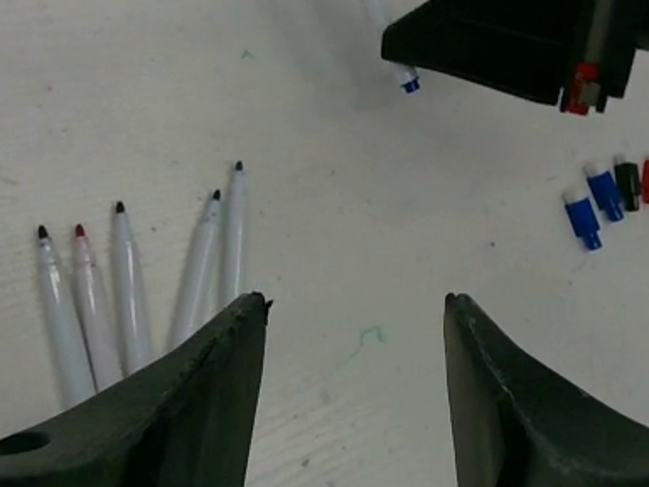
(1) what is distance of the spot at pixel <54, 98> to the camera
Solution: 27.1 centimetres
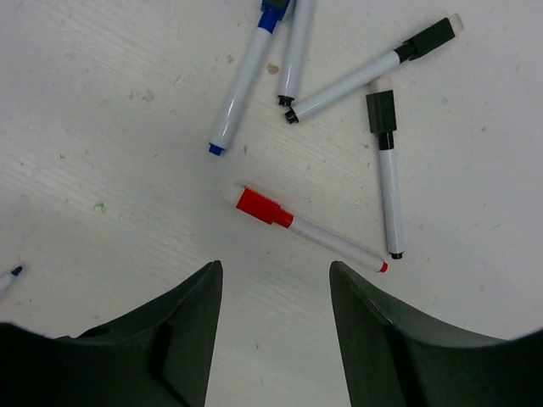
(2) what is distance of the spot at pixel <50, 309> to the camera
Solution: 19.9 centimetres
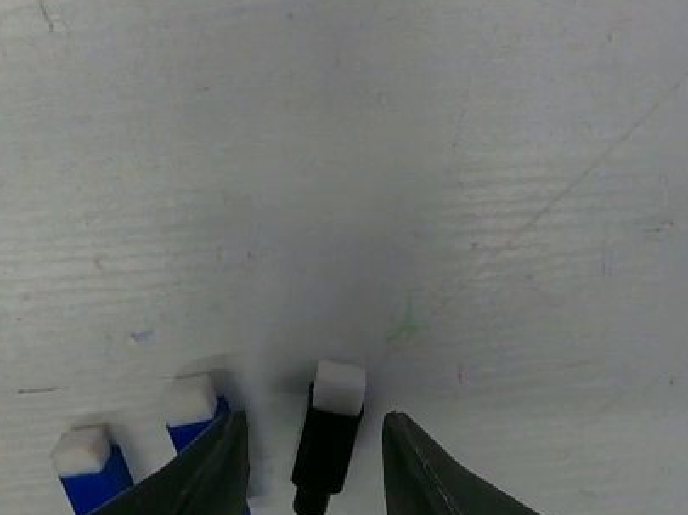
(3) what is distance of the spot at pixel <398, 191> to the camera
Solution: 14.4 centimetres
